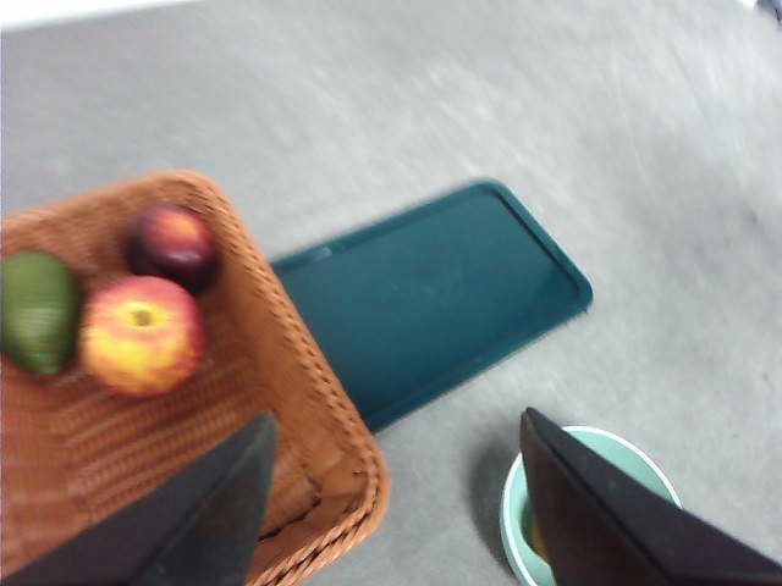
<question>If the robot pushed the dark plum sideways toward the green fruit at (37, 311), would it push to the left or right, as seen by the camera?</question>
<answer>left</answer>
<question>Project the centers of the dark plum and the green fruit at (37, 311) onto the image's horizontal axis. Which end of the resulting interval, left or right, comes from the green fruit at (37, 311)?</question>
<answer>left</answer>
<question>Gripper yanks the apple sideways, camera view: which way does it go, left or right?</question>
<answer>right</answer>
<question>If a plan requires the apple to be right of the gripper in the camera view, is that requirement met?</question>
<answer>no</answer>
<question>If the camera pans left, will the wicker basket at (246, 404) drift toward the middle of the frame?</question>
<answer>yes</answer>
